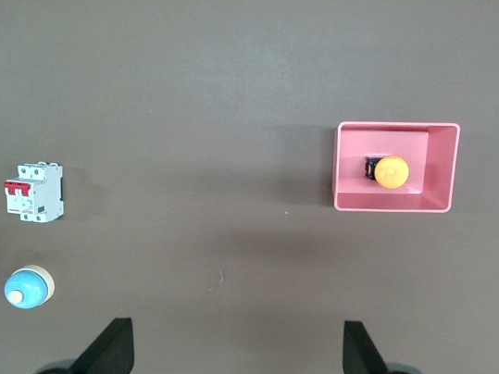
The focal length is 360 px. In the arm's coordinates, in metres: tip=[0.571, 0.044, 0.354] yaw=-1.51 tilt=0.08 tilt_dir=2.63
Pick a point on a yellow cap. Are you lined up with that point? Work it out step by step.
Yellow cap: pixel (391, 170)
Where the gripper would land: (265, 196)
Gap right in the picture ≈ 0.151 m
Gap up in the picture ≈ 0.044 m
Picture right, in the arm's axes = (cos(yaw), sin(yaw)) = (cos(-1.51), sin(-1.51)) = (0.061, -0.998)
Picture up, in the arm's axes = (-sin(yaw), cos(yaw)) = (0.998, 0.061)
Move = gap right × picture right + gap up × picture up = 0.151 × (0.061, -0.998) + 0.044 × (0.998, 0.061) = (0.053, -0.148) m
Goal = tip + move = (0.571, 0.044) + (0.053, -0.148) = (0.624, -0.104) m
Length of the move = √(0.053² + (-0.148)²) = 0.157 m
Lined up (within 0.02 m)? 0.157 ≥ 0.02, so no
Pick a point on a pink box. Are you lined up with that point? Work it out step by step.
Pink box: pixel (426, 144)
Where the gripper would land: (265, 196)
Gap right in the picture ≈ 0.224 m
Gap up in the picture ≈ 0.071 m
Picture right, in the arm's axes = (cos(yaw), sin(yaw)) = (cos(-1.51), sin(-1.51)) = (0.061, -0.998)
Picture up, in the arm's axes = (-sin(yaw), cos(yaw)) = (0.998, 0.061)
Move = gap right × picture right + gap up × picture up = 0.224 × (0.061, -0.998) + 0.071 × (0.998, 0.061) = (0.085, -0.219) m
Goal = tip + move = (0.571, 0.044) + (0.085, -0.219) = (0.656, -0.175) m
Length of the move = √(0.085² + (-0.219)²) = 0.235 m
Lined up (within 0.02 m)? 0.235 ≥ 0.02, so no
